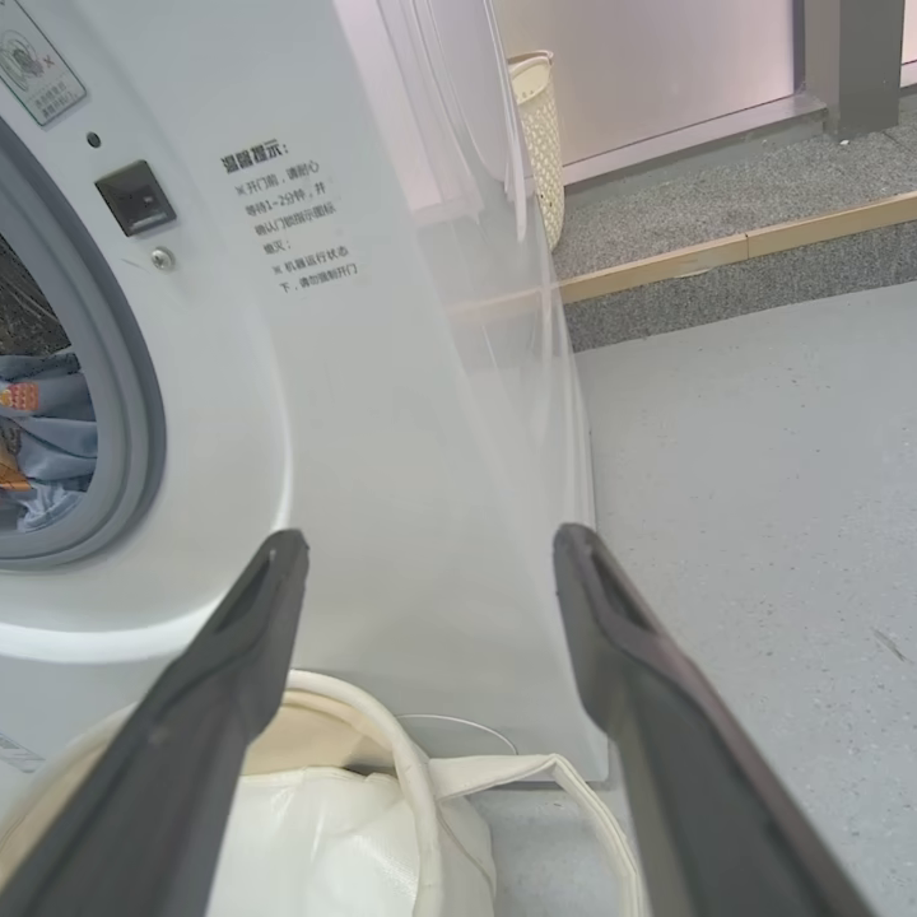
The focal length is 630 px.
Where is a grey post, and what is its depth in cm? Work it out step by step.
Location: (848, 55)
Opposite edges: (804, 69), (899, 69)
Apparent size = 899 - 804 = 95 px
Actual size ≈ 12.7 cm
Distance from the camera = focal length × actual size / apparent size = 630 × 12.7 / 95 = 84.2 cm
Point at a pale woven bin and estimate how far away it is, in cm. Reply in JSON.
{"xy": [531, 65], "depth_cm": 77.5}
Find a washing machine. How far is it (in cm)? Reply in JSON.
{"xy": [192, 192], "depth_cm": 22.2}
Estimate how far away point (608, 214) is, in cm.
98.0
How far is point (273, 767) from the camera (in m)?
0.458
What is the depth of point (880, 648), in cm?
49.7
